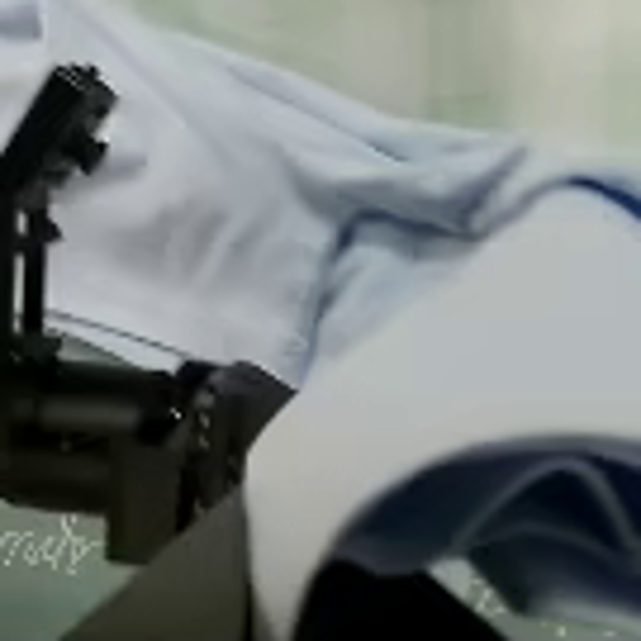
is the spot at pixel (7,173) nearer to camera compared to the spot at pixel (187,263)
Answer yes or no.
yes
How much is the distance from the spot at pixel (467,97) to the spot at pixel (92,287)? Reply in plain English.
About 8.5 inches, straight-line.
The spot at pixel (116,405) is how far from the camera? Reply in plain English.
Its depth is about 16.9 inches.
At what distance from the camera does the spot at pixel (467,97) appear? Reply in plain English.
Depth: 18.6 inches.
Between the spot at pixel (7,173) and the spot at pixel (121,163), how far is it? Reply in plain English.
Approximately 4.0 inches.
